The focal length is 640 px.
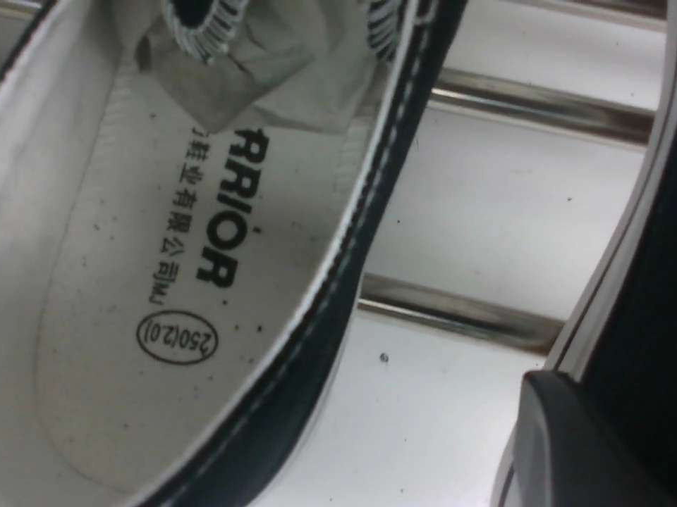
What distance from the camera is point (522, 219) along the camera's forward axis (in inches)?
9.57

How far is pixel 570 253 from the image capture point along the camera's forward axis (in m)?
0.240

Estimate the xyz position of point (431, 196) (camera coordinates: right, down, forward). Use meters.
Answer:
(0.036, -0.022, 0.245)

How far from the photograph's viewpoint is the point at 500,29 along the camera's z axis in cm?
26.1

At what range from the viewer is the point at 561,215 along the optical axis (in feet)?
0.799

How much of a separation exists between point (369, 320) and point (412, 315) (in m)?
0.016

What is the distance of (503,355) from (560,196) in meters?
0.066

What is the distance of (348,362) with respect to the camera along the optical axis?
0.230 meters

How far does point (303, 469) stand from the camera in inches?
8.70

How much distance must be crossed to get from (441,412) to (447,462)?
1.7 cm

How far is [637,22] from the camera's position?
0.839 ft

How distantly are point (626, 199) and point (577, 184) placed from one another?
1.9 cm

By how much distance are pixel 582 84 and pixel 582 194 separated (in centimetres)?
4.5

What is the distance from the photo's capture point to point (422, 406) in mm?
226

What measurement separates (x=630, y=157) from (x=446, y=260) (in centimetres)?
8.2

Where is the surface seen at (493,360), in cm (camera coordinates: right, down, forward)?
(5.6, 3.9, 23.0)

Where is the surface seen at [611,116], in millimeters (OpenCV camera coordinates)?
(104, -52, 248)

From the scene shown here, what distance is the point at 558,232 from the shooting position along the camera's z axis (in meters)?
0.242
